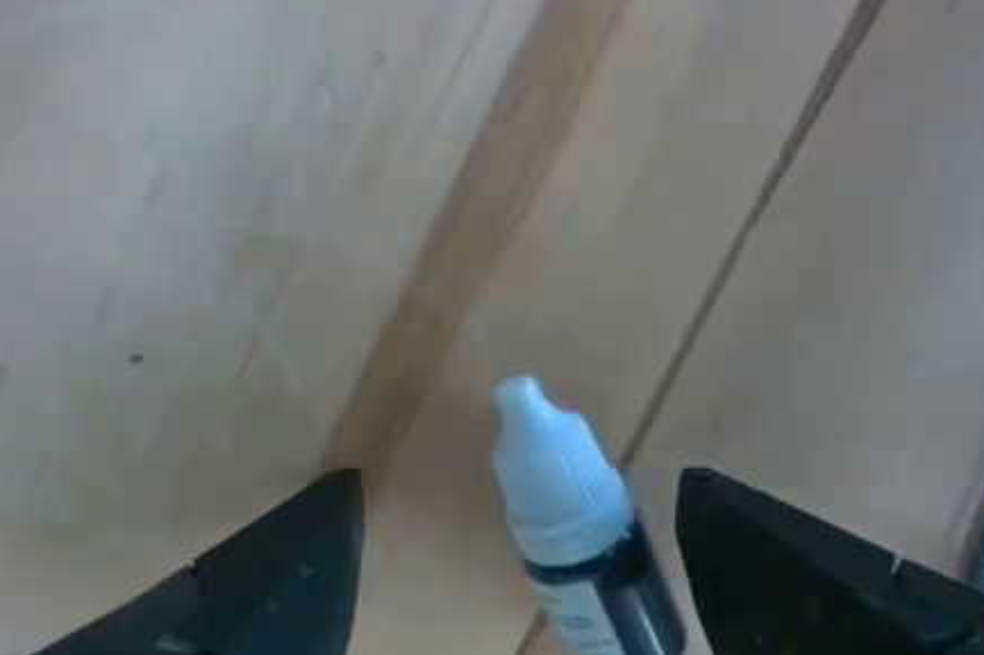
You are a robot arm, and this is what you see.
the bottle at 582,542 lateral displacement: Right 0.2 inches.
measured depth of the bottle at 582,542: 4.0 inches.
